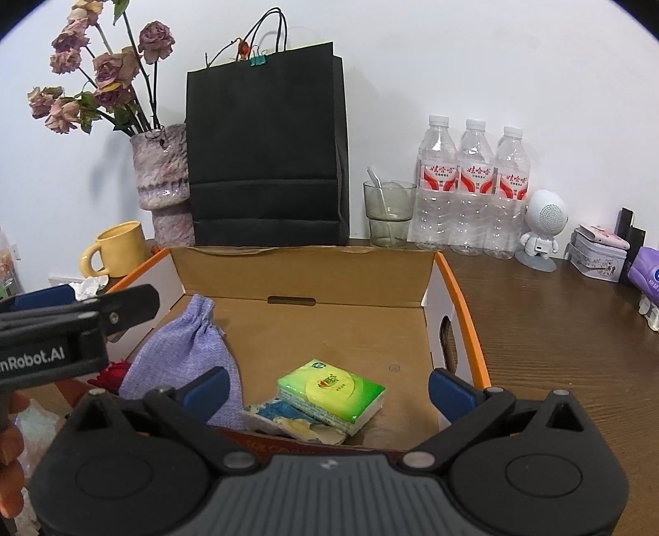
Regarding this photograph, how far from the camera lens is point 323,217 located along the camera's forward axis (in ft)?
1.42

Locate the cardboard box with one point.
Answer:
[304, 280]

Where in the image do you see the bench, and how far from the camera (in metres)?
(556,330), 0.295 metres

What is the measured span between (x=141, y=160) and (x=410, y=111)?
0.47 meters

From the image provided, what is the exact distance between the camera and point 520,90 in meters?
0.35

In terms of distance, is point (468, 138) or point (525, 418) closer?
point (525, 418)

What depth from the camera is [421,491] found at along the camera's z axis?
0.151 ft

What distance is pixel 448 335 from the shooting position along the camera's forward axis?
23.5 cm

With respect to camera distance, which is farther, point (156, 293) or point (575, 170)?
point (575, 170)

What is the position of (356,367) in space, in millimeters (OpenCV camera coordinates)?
(22, 62, 266)

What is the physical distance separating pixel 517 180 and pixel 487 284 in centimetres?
18.1

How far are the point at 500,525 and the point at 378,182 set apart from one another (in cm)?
52.0

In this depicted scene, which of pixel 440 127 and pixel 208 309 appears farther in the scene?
pixel 440 127

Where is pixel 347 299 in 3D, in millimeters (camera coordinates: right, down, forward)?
(18, 3, 349)

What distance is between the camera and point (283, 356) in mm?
282

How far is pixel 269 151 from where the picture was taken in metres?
0.40

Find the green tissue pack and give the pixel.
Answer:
[334, 391]

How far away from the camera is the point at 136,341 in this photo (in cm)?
28.6

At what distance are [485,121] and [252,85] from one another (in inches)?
14.82

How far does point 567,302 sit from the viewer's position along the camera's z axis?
1.131 feet
